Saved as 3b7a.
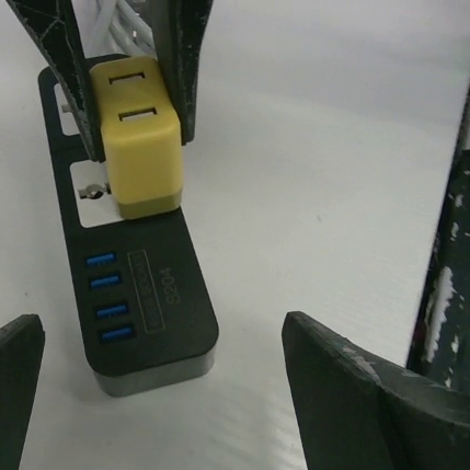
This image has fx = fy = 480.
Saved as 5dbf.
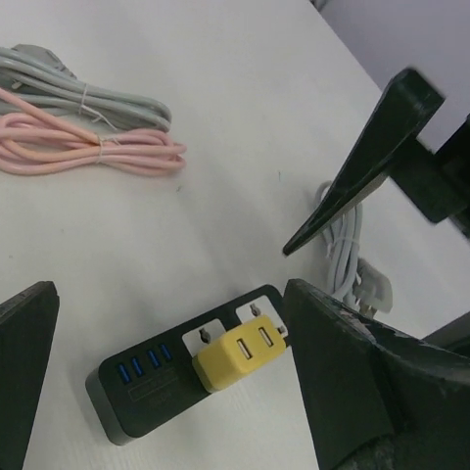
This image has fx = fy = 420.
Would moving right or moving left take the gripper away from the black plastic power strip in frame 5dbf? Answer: right
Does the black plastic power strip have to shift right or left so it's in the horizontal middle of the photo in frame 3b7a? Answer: right
